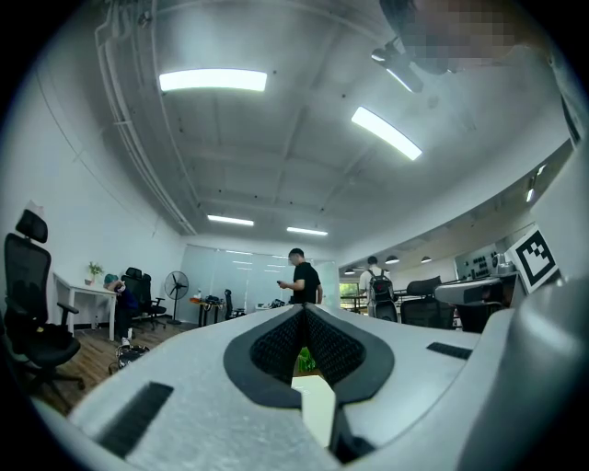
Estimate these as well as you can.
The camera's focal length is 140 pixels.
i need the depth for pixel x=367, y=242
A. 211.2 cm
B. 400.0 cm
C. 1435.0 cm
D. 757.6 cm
B.
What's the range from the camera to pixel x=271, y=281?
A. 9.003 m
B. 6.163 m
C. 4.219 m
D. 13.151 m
C.
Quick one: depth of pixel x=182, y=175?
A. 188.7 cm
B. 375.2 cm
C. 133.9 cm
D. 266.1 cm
D.
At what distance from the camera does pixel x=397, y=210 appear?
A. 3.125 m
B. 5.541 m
A.
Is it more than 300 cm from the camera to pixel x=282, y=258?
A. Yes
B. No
A.
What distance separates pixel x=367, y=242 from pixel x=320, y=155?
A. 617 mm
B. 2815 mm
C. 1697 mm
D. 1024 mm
B.
